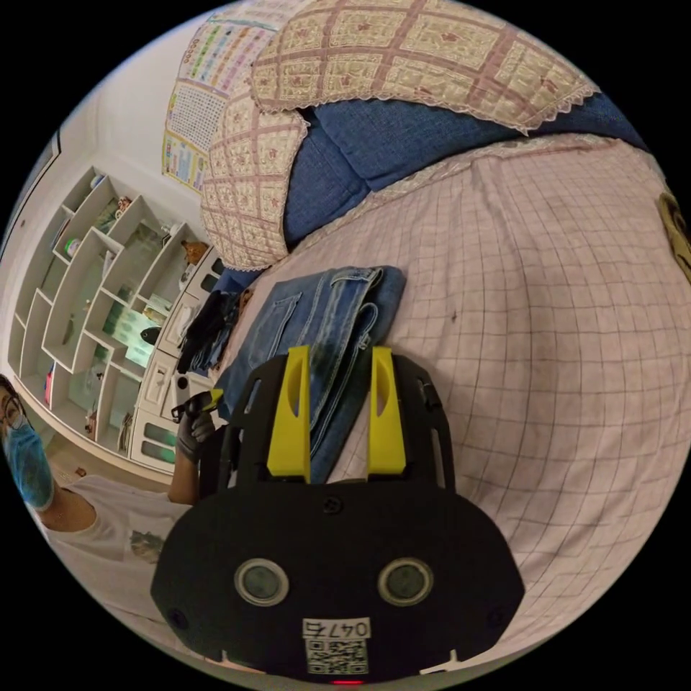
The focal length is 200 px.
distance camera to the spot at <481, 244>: 19 cm.
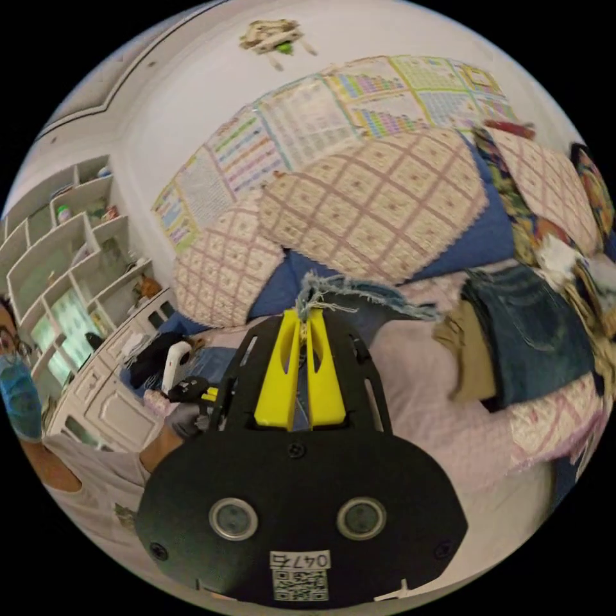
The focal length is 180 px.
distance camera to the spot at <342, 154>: 76 cm.
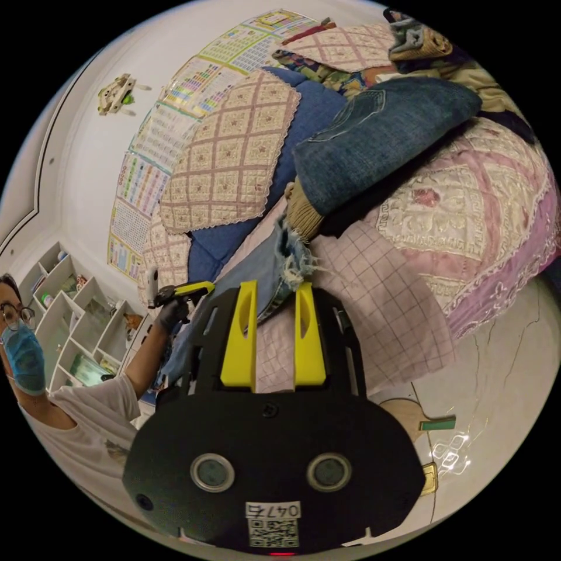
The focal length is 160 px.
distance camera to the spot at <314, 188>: 23 cm.
